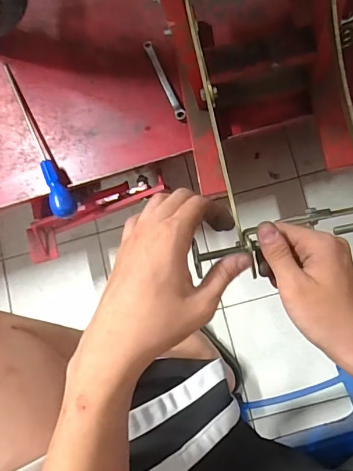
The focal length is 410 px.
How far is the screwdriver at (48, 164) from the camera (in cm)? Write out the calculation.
Edge pixels: (3, 64), (75, 213)
Physical size across the line of sight ≈ 24.9 cm
Apparent size = sqrt((75 - 3)^2 + (213 - 64)^2) = 165 px
Depth = focal length * physical size / apparent size = 410 * 24.9 / 165 = 61.9 cm
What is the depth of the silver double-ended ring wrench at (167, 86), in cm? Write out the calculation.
Edge pixels: (147, 41), (183, 121)
Physical size across the line of sight ≈ 13.2 cm
Apparent size = sqrt((183 - 147)^2 + (121 - 41)^2) = 88 px
Depth = focal length * physical size / apparent size = 410 * 13.2 / 88 = 61.5 cm
